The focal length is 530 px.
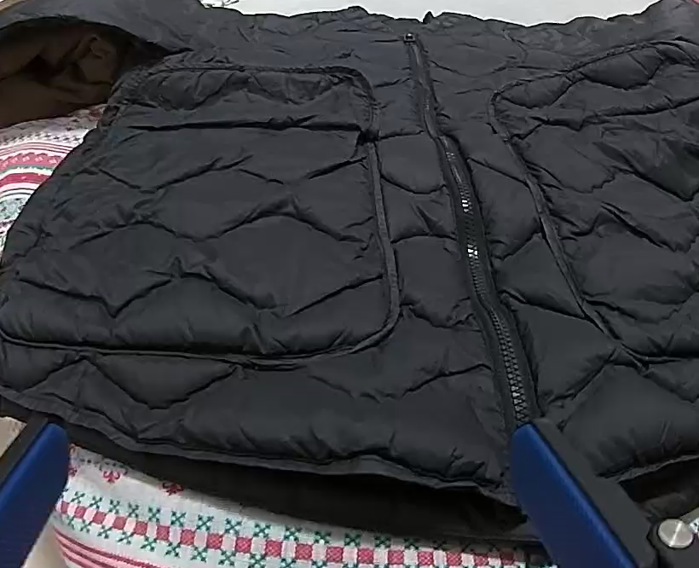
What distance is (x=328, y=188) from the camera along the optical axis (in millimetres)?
319

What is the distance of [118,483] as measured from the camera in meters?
0.193

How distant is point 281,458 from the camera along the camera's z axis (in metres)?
0.191

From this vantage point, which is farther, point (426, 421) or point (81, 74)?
point (81, 74)

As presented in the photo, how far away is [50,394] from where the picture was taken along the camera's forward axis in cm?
20.7

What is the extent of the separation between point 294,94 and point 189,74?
9.1cm

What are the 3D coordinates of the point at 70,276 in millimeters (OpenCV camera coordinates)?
(-149, -4, 253)

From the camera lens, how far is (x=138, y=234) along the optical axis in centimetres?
27.8

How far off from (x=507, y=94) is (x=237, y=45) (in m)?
0.274

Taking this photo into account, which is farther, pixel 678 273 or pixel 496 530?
pixel 678 273

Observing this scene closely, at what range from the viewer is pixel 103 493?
0.191 metres

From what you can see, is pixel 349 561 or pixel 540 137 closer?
pixel 349 561

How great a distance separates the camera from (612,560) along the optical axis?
0.068 meters

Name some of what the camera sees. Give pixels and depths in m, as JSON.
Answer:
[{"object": "black quilted zip-front jacket", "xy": [393, 244], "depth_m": 0.292}]

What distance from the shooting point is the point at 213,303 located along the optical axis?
24.7cm

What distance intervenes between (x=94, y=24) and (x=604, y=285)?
0.449m

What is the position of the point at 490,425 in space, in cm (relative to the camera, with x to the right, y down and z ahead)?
(6.1, 6.0, 21.4)

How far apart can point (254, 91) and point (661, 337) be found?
33.8 centimetres
